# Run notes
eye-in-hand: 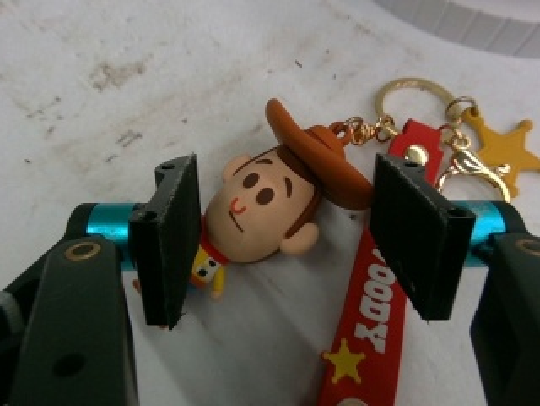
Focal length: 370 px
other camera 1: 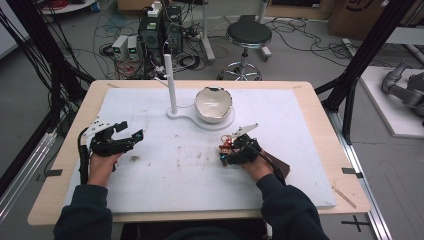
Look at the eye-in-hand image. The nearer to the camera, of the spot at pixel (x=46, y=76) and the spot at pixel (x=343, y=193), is the spot at pixel (x=343, y=193).
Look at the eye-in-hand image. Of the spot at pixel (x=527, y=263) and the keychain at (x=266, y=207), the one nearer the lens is the spot at pixel (x=527, y=263).
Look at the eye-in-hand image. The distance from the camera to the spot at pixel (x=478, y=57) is 14.2 centimetres.
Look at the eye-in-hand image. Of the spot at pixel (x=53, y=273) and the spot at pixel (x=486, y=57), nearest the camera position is the spot at pixel (x=53, y=273).
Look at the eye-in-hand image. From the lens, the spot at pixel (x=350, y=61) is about 14.1 centimetres away.
